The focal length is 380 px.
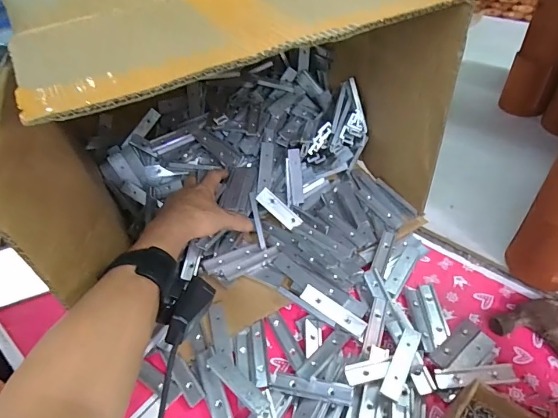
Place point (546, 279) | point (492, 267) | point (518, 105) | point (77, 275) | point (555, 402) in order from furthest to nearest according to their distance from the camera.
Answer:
point (518, 105), point (492, 267), point (546, 279), point (555, 402), point (77, 275)

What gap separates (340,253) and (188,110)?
33.7cm

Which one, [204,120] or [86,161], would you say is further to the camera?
[204,120]

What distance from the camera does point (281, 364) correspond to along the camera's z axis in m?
0.418

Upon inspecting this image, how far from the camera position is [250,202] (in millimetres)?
517

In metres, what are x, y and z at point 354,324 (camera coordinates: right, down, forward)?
(0.085, 0.130, 0.432)

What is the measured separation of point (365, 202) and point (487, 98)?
1.374 feet

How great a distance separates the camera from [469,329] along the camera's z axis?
0.423 metres

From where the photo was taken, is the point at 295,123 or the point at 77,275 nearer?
the point at 77,275

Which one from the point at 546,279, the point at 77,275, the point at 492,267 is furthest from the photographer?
the point at 492,267

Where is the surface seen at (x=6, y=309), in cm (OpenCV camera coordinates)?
(-34.7, 12.9, 49.0)

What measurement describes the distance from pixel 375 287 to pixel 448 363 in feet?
0.361

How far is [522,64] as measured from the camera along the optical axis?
65.0 centimetres

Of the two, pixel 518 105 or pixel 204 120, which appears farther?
pixel 518 105

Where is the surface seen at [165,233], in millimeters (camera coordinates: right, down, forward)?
(-117, 26, 398)

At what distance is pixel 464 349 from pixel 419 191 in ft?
0.637

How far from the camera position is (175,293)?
371 mm

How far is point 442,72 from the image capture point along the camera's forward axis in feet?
1.269

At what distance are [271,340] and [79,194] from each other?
0.833 feet

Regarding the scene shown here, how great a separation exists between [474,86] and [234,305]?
2.128ft

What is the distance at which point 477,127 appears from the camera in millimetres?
783

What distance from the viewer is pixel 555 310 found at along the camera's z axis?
42.1 centimetres

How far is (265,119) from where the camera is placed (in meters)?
0.584
